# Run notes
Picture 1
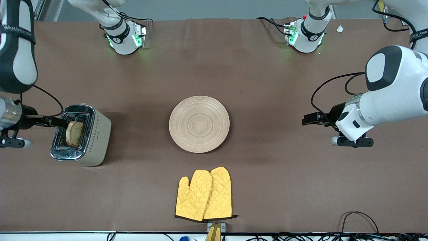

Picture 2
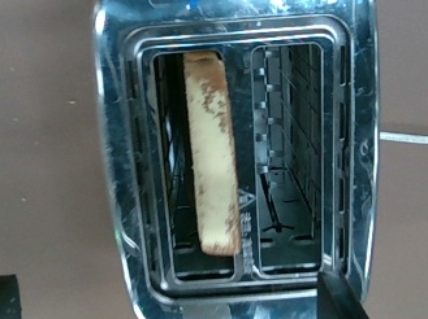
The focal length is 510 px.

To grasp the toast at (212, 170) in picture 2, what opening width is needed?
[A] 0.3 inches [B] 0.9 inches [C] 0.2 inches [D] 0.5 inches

B

